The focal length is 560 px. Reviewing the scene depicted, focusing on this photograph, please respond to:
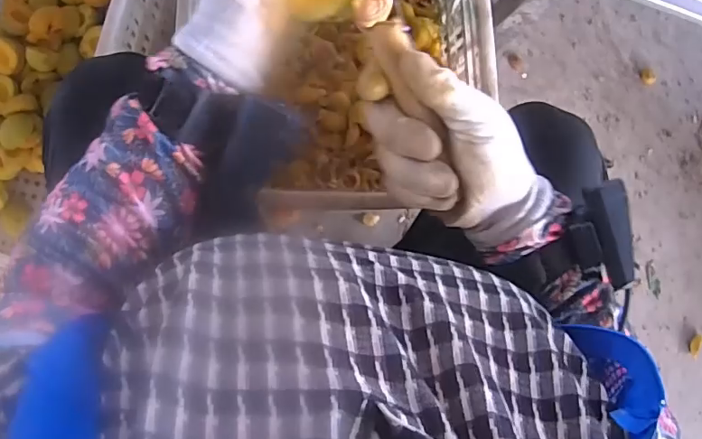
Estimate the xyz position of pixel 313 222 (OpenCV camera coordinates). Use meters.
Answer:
(-0.056, 0.004, 0.831)

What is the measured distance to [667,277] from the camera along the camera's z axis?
0.910 meters

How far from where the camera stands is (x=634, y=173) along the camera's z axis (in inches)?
35.13

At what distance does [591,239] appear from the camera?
0.347 metres

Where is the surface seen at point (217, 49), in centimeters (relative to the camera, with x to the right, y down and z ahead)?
(-7.5, -9.9, 30.4)

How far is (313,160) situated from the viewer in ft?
2.309

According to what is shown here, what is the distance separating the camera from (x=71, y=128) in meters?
0.421

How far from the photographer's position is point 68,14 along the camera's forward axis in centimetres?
76.9

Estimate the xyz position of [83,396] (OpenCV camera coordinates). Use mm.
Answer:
(-105, 70, 194)

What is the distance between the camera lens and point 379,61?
31.7 cm

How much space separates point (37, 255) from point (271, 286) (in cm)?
15.1

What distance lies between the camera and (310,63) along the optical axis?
68.6cm

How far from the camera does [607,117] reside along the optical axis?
89.8cm

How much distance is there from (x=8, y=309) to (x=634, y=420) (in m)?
0.339
